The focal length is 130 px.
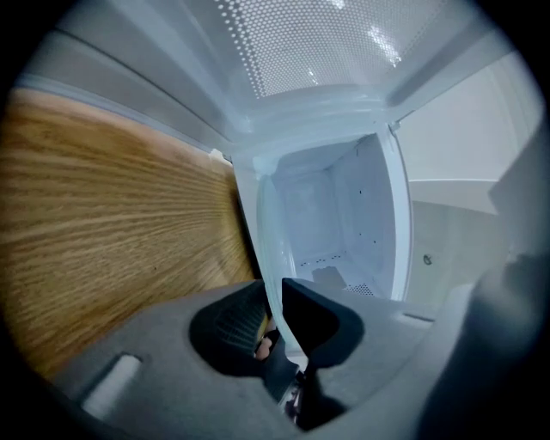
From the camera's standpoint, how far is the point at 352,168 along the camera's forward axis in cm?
23.6

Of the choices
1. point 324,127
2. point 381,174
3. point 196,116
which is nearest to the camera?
point 196,116

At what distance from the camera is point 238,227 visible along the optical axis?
18.4cm

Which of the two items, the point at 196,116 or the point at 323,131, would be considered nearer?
the point at 196,116

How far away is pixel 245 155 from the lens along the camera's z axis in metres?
0.150

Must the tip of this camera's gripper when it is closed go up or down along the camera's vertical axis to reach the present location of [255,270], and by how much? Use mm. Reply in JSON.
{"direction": "down", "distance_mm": 36}

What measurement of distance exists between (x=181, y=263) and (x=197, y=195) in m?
0.063

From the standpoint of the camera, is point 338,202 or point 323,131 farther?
point 338,202

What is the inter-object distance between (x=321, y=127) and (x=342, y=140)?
60 mm

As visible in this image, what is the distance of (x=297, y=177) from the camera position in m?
0.382

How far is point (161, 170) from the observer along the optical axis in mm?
72

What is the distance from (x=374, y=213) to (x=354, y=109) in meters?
0.180

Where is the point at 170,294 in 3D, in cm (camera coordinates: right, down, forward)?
(-6.5, 4.8, 6.1)

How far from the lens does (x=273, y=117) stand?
9.8cm

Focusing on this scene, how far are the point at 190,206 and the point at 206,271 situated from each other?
58 millimetres

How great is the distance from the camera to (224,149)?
0.126m

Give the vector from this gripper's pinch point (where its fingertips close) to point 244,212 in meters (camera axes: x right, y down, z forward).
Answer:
(-0.047, -0.059, 0.055)

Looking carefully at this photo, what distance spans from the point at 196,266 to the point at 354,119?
21.1cm

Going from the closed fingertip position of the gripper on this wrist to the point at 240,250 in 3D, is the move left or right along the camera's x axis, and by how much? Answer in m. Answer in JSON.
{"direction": "left", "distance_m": 0.056}

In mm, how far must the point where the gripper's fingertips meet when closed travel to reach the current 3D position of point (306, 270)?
290

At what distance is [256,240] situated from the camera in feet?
0.542

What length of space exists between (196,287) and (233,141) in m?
0.135

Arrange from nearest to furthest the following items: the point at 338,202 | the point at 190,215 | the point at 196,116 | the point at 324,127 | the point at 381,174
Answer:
the point at 196,116 → the point at 190,215 → the point at 324,127 → the point at 381,174 → the point at 338,202

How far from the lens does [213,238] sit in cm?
12.3

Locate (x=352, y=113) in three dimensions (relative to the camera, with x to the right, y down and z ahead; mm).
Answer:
(79, -105, 99)

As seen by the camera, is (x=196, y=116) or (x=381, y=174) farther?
(x=381, y=174)

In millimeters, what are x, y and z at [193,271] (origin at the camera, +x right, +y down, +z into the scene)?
(-62, 42, 86)
